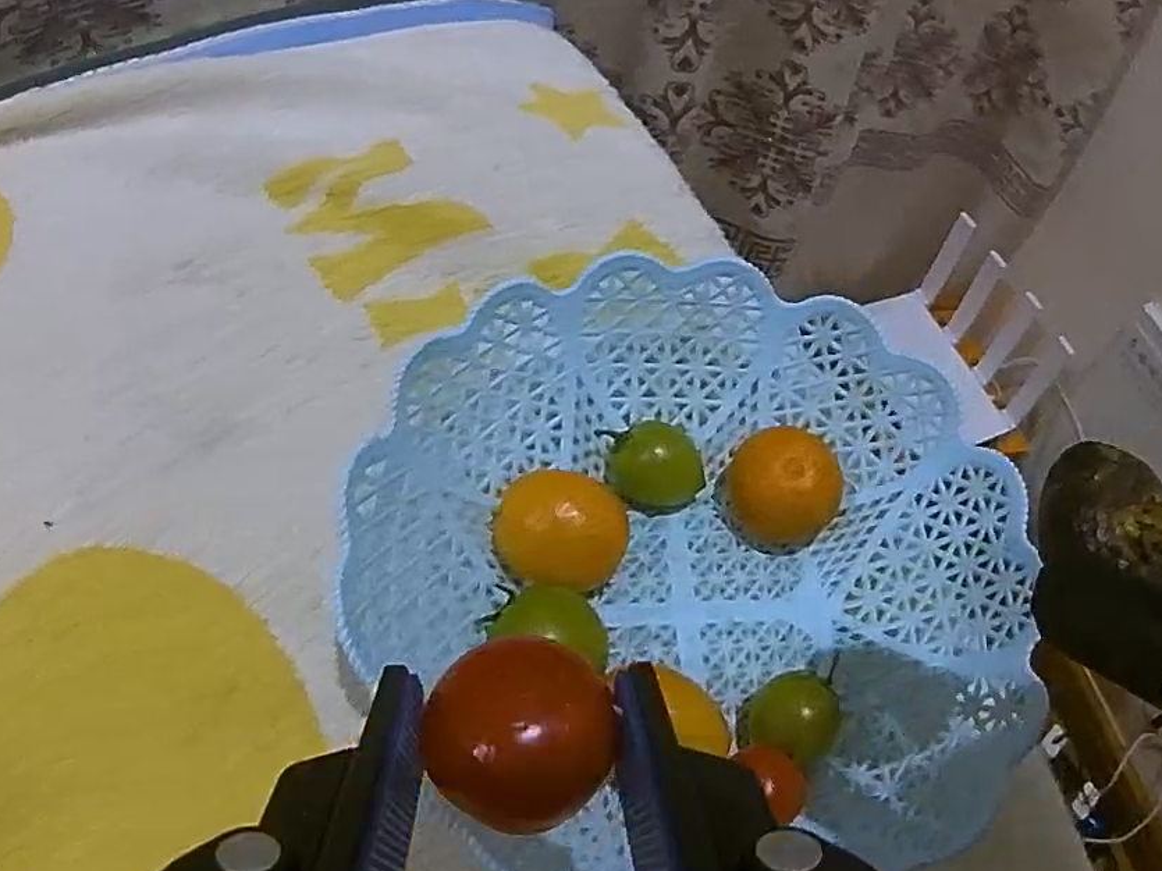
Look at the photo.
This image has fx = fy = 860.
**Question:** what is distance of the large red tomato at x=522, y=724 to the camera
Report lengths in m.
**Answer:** I'd say 0.110 meters.

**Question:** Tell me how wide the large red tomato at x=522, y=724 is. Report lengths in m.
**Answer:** 0.026 meters wide.

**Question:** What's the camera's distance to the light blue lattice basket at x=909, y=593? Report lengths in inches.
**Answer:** The camera is 10.4 inches from the light blue lattice basket at x=909, y=593.

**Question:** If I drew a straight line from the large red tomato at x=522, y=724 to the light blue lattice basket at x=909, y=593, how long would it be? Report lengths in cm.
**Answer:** Around 20.2 centimeters.

